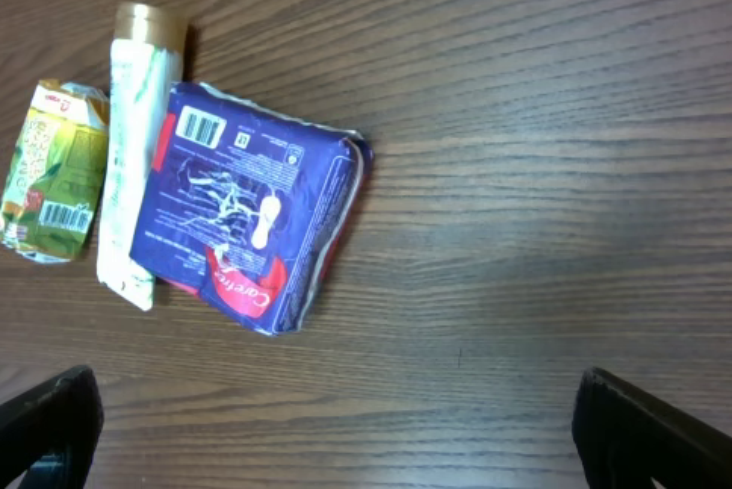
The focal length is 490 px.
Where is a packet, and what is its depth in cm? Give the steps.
Position in the image: (58, 165)
Edge pixels: (31, 260), (82, 85)
Size in pixels = sqrt((82 - 31)**2 + (260 - 85)**2) = 182 px
Actual size ~ 14.3 cm
Depth = focal length * actual size / size in pixels = 490 * 14.3 / 182 = 38.5 cm
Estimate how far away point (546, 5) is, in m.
0.277
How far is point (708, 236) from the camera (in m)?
0.250
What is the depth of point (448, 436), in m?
0.301
